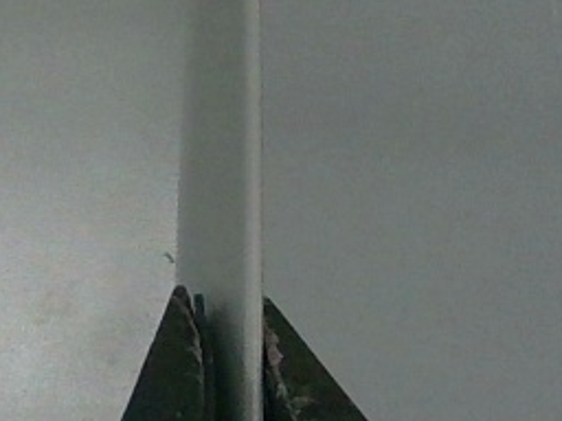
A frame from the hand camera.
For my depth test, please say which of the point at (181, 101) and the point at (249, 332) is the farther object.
It's the point at (181, 101).
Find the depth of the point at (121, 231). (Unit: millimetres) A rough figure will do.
Looks like 105 mm.
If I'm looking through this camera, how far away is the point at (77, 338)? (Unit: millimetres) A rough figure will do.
About 99 mm.
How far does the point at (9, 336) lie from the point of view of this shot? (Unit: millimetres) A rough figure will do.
Maybe 99 mm.
